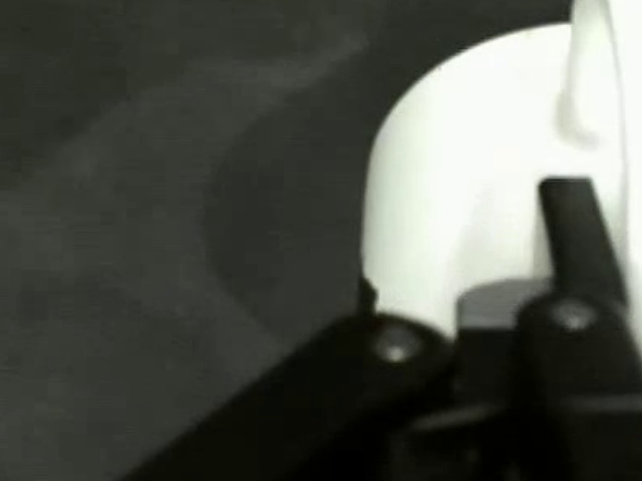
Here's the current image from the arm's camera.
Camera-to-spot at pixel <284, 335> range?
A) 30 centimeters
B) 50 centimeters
A)
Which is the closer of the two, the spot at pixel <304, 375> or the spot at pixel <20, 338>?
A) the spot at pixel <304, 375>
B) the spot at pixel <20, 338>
A)
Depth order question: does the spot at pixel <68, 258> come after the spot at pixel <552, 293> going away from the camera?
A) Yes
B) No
A)
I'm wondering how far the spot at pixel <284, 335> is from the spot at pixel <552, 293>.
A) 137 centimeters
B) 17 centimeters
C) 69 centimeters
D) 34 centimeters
B)
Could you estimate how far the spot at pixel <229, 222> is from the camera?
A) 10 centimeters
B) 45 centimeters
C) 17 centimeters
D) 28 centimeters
D)
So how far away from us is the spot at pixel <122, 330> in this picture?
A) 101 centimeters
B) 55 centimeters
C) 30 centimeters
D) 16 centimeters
C)
